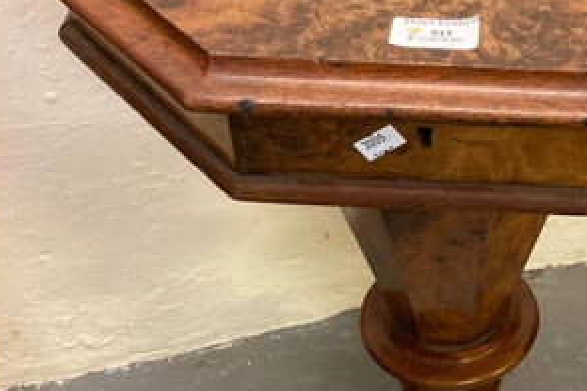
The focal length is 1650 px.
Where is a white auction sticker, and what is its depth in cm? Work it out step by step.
Pixel: (435, 33)
Edges: (389, 33), (477, 33)
Size in the image = 477 - 389 = 88 px
Physical size ≈ 5.3 cm
Distance from the camera = focal length · physical size / size in the image = 1650 · 5.3 / 88 = 99.4 cm
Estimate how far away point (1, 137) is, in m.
1.51
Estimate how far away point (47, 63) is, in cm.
148.2
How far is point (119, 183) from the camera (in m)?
1.58
